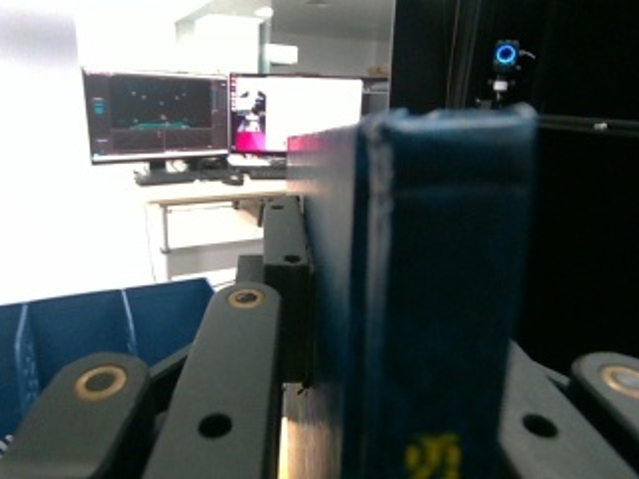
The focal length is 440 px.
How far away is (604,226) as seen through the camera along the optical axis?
1.359m

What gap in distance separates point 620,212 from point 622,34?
491 mm

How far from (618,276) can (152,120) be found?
1726mm

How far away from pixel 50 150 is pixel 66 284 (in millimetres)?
506

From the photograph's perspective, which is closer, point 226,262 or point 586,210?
point 586,210

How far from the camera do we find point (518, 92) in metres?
1.461

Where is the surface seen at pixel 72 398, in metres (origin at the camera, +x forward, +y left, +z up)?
(0.054, 0.032, -0.021)

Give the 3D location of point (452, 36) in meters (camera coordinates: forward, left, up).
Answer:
(1.470, -0.441, 0.676)

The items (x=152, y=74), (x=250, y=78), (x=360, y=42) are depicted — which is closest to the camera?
(x=152, y=74)

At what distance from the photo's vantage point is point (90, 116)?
1569 millimetres

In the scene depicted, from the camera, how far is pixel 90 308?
0.396 metres

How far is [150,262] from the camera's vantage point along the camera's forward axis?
6.482 ft

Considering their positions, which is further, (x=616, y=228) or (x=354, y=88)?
(x=354, y=88)

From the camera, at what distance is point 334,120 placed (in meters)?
1.992

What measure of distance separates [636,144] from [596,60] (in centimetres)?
27.1

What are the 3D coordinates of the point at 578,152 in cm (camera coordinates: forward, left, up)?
(138.9, -79.9, 26.9)

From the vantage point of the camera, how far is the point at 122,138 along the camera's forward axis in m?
1.669

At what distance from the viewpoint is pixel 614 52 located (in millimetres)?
1258

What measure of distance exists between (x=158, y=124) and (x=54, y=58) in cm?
44.2

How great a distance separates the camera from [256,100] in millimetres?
1942

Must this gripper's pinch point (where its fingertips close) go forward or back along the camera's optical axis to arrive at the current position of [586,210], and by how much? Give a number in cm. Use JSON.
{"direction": "forward", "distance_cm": 128.5}

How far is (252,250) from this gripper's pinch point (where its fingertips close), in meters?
2.064

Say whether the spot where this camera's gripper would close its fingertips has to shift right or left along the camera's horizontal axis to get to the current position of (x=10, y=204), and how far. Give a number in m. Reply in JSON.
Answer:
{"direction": "left", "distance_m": 1.059}

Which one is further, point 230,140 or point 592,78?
point 230,140

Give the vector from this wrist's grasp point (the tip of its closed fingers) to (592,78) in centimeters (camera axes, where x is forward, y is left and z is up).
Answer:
(120.4, -79.5, 47.4)

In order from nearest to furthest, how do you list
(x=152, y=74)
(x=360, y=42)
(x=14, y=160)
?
1. (x=14, y=160)
2. (x=152, y=74)
3. (x=360, y=42)

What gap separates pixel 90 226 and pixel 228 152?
0.697m
